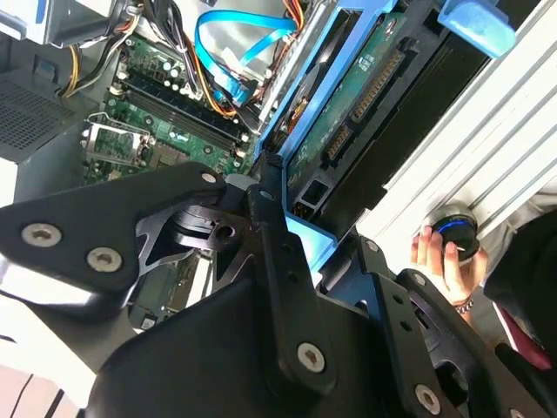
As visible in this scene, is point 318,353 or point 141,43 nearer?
point 318,353

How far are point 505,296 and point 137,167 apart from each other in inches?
33.80

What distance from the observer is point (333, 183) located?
0.403 feet

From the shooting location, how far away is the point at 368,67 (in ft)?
0.365

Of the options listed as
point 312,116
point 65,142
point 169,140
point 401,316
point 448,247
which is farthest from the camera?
point 448,247

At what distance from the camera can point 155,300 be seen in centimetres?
41.1

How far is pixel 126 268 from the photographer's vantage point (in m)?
0.067

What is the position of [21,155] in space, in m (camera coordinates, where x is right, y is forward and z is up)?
(-0.212, 0.284, 0.043)

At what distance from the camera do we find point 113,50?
351 mm

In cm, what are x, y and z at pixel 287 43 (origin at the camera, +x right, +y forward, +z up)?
(0.9, 29.6, 14.0)

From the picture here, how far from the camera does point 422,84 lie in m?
0.104

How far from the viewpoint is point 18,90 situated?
34.6 cm

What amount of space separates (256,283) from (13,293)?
1.85 inches

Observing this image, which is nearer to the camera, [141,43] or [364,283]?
[364,283]

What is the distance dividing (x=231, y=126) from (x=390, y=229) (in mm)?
276

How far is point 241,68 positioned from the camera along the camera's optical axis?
31.7 centimetres

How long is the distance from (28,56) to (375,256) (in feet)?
1.415

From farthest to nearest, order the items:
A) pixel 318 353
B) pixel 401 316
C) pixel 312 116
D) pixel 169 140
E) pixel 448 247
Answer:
pixel 448 247, pixel 169 140, pixel 312 116, pixel 401 316, pixel 318 353

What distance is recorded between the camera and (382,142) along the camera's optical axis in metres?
0.113

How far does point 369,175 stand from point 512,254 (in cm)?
81.2

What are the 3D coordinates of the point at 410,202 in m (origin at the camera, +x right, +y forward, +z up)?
(0.185, 0.478, 0.007)
